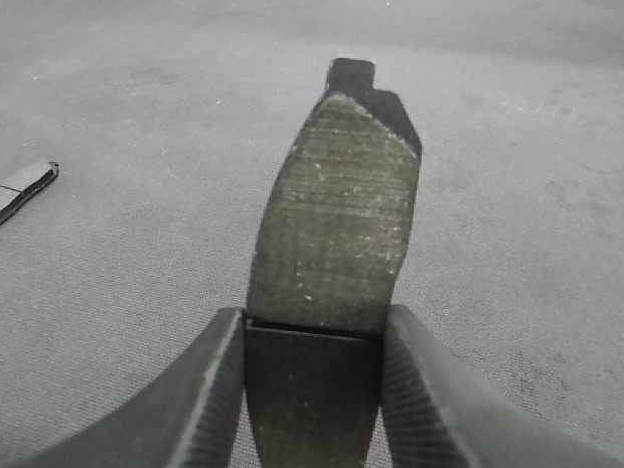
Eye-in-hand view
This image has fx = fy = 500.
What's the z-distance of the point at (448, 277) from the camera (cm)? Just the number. 44.6
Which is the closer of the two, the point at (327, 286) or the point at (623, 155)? point at (327, 286)
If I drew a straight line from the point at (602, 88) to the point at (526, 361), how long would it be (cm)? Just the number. 47.2
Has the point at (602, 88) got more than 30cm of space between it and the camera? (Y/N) Y
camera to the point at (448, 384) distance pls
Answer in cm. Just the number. 8.4
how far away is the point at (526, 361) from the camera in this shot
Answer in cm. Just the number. 38.8
